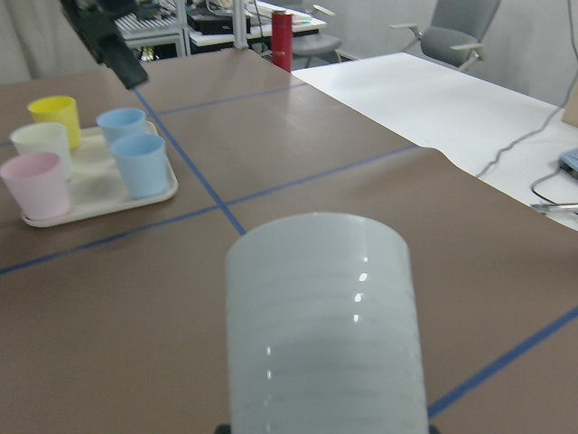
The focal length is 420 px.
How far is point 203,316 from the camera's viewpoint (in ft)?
1.534

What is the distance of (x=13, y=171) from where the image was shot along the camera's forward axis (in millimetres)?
578

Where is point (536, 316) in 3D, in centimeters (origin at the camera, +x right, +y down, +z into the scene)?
(27.5, 11.2, 46.5)

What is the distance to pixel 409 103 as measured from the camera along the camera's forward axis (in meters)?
1.237

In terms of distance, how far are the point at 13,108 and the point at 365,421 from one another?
1.105 meters

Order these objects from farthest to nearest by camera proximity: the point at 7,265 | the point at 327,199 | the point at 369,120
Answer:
1. the point at 369,120
2. the point at 327,199
3. the point at 7,265

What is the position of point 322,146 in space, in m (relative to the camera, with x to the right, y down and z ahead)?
(0.062, -0.131, 0.796)

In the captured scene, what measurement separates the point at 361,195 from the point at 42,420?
0.491m

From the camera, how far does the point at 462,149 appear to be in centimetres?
100.8

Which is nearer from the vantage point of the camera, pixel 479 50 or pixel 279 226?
pixel 279 226

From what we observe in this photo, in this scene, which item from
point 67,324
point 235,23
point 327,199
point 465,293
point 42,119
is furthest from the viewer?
point 235,23

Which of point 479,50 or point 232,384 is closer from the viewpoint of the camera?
point 232,384

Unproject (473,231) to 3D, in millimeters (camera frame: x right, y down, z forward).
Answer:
(257, 23, 586)

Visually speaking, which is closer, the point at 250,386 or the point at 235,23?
the point at 250,386

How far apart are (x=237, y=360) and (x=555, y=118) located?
129.5 cm

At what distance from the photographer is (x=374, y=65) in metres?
1.536

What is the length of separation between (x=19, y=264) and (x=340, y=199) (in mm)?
451

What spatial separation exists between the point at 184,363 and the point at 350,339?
0.337m

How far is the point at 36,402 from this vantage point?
0.384m

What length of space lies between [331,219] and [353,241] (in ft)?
0.035

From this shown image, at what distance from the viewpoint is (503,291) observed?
0.494 metres

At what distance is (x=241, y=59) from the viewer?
1.254 m

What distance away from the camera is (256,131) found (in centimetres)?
84.9
